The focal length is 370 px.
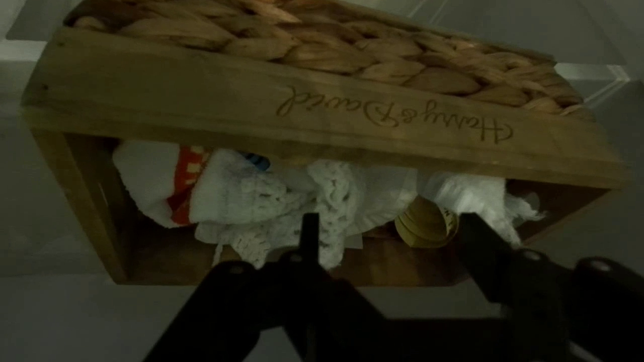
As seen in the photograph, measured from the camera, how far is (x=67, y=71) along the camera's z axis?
134mm

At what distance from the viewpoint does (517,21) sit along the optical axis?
1.600 feet

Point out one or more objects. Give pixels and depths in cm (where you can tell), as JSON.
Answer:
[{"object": "wooden box", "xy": [201, 91], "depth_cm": 14.8}, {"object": "coiled yellow strip", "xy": [422, 224], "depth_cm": 34.2}, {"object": "white knitted cloth", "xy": [332, 201], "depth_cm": 20.1}, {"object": "red band", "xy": [185, 186]}, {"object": "fringed white cloth", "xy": [470, 196], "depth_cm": 19.1}]

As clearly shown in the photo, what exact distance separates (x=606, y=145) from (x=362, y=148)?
0.167 metres

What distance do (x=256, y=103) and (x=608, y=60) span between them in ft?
1.154

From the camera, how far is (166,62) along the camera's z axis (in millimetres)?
151

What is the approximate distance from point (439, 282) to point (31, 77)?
0.338 m

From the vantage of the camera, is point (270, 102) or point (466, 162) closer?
point (270, 102)

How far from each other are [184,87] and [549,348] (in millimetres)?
143

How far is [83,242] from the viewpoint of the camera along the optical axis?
0.467m

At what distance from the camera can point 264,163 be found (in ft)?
0.701

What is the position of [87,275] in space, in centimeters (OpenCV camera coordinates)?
(-35.8, 13.8, 55.6)

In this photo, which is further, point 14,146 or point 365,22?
point 14,146

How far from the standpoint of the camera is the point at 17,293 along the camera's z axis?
0.530 metres

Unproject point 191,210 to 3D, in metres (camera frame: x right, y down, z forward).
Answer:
(-0.078, 0.016, 0.216)

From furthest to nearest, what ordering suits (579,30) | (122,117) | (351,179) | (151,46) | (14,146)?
(579,30)
(14,146)
(351,179)
(151,46)
(122,117)

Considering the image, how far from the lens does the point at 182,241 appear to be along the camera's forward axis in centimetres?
29.6

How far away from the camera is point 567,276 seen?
0.119 meters
